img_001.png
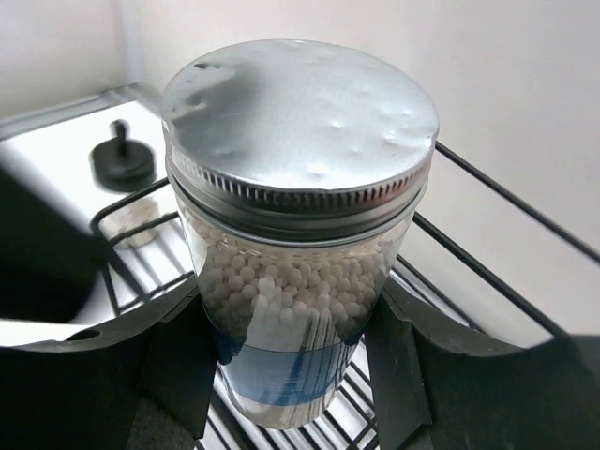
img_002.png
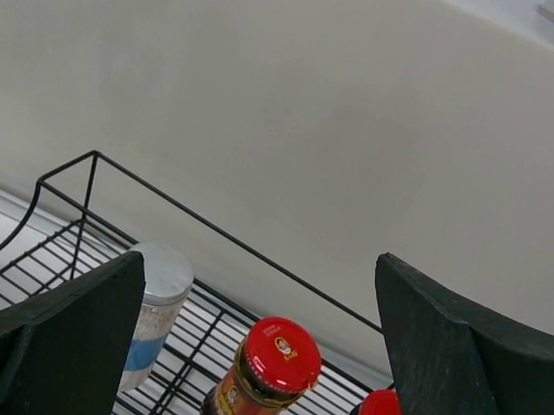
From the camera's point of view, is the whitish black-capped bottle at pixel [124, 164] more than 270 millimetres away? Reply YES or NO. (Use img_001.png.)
YES
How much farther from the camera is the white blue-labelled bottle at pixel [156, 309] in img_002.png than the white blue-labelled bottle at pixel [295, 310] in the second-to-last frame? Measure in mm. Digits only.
249
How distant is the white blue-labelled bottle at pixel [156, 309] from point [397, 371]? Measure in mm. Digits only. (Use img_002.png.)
247
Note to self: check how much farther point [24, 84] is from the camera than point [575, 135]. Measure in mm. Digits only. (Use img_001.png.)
257
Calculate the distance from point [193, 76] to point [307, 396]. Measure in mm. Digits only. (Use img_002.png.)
480
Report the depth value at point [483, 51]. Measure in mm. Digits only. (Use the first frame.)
316
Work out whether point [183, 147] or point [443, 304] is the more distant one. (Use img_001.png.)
point [443, 304]
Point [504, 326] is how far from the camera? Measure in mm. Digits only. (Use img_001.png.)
448
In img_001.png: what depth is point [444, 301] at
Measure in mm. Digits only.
482
